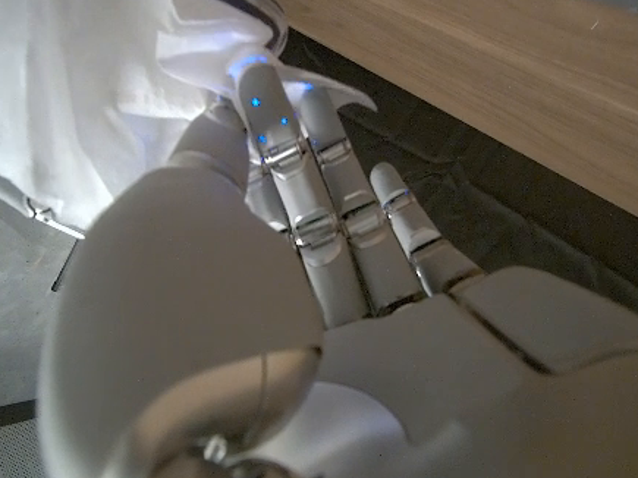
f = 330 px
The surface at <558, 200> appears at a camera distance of 0.45 m.
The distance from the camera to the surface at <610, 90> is 0.30 m.
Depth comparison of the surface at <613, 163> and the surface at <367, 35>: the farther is the surface at <367, 35>.
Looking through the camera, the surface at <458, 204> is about 0.50 m away.
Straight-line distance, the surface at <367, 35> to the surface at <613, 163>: 0.34 m.
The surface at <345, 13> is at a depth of 0.49 m.
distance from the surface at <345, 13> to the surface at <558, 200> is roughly 0.38 m
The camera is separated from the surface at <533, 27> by 0.30 m.
